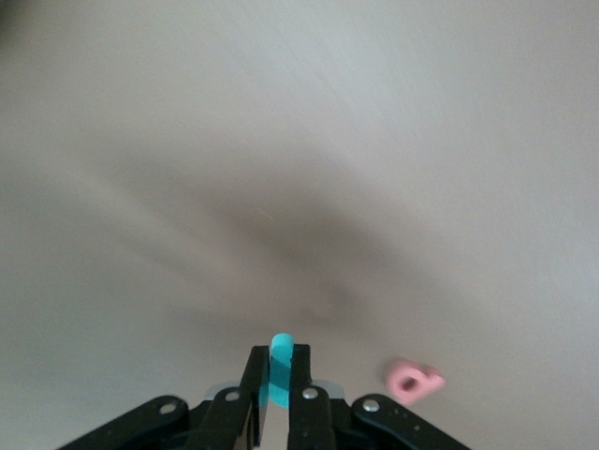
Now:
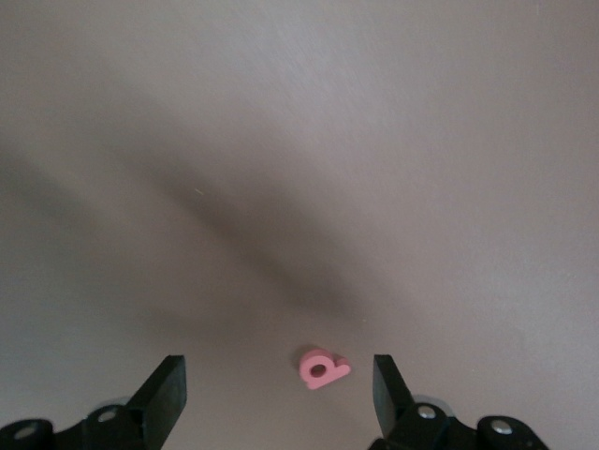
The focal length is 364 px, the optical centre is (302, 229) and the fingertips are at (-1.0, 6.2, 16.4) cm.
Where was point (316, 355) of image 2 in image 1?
[404, 368]
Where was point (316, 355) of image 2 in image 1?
[404, 368]
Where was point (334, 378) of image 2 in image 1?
[430, 391]
